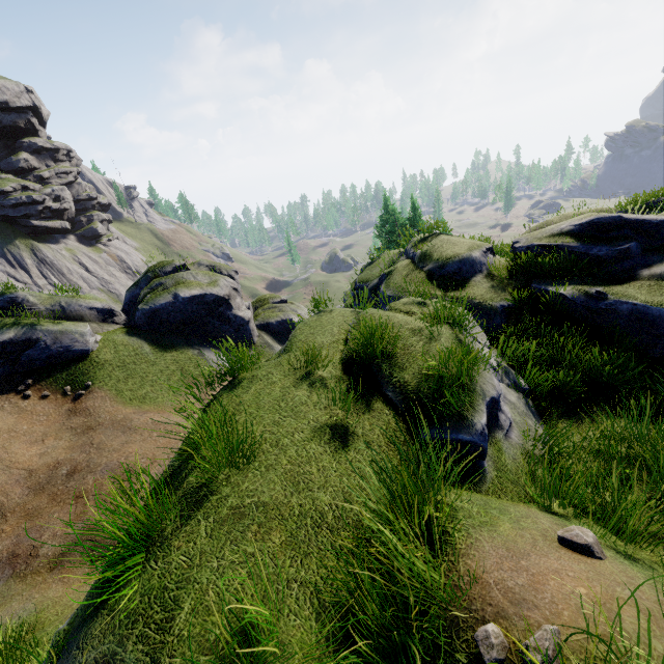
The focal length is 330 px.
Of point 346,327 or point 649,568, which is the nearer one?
point 649,568

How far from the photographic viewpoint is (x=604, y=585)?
238 centimetres

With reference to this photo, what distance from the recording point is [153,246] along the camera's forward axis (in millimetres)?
76625

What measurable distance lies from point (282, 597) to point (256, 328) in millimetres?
19608

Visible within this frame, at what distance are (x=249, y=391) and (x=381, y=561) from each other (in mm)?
3119

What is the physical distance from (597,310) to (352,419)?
6.61 meters

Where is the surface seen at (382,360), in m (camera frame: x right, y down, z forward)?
(0.85, 0.48, 5.60)

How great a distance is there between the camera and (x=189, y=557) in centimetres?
281

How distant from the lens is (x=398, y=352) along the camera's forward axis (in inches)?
224

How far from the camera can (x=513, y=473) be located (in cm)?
449

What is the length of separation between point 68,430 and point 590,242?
17.3 metres

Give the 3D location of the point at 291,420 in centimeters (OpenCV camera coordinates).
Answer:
(-54, 118, 441)

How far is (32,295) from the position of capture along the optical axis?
14.9 meters

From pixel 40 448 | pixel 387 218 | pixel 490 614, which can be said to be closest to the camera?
pixel 490 614

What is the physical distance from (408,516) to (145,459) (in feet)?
34.2

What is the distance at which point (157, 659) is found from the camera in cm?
220

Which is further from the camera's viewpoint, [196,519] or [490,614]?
[196,519]

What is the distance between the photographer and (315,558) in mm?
2982

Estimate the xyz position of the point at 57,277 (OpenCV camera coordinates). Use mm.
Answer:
(-37841, -7511, 45781)

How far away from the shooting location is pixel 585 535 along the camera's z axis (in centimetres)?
281

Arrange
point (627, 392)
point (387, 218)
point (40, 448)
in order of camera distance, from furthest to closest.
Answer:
point (387, 218) > point (40, 448) > point (627, 392)

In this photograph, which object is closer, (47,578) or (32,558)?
(47,578)

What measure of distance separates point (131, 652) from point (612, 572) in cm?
353
